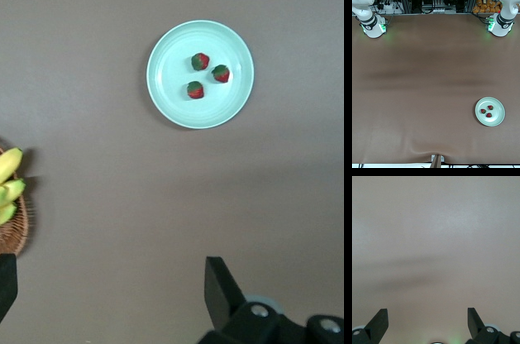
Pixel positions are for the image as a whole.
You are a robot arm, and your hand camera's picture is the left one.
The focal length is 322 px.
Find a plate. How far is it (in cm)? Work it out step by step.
Location: (174, 103)
Opposite edges: (200, 19), (200, 129)
Apparent size = 129 − 19 = 110 px
True size ≈ 20.0 cm
Depth = focal length × true size / apparent size = 322 × 20.0 / 110 = 58.5 cm
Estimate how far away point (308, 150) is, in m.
0.629
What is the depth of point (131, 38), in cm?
61.2
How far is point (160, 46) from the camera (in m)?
0.595
